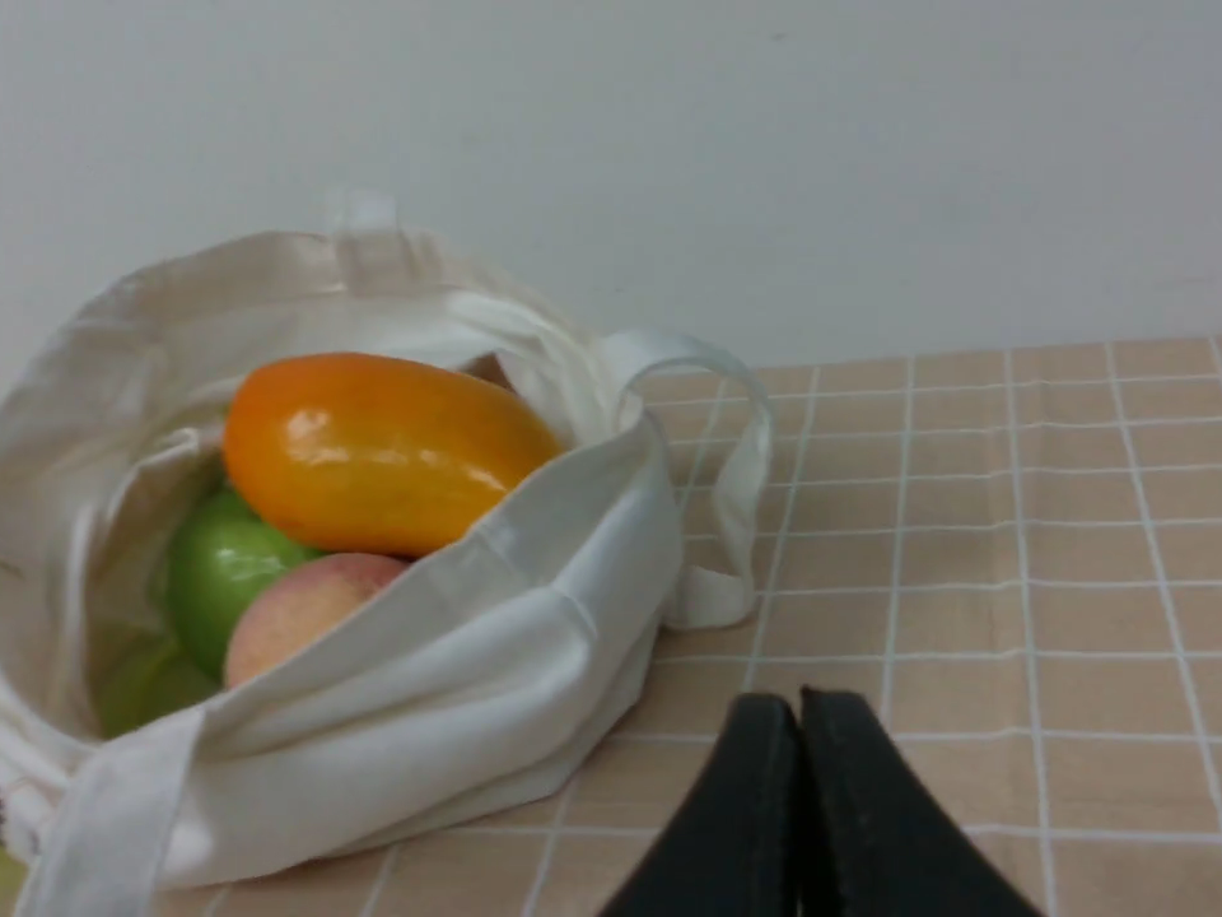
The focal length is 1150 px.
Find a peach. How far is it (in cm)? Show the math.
Pixel: (320, 594)
Opposite edges: (226, 660), (375, 554)
Size in pixels = √((375 - 226)² + (660 - 554)²) = 183 px
Actual size ≈ 5.1 cm
Depth = focal length · actual size / size in pixels = 1150 · 5.1 / 183 = 32.0 cm
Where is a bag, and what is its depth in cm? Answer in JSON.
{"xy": [444, 708], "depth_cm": 30.1}
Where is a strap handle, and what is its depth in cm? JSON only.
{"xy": [637, 352], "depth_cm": 36.0}
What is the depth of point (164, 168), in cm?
55.2
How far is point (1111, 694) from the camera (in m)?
0.35
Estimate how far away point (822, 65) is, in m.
0.49
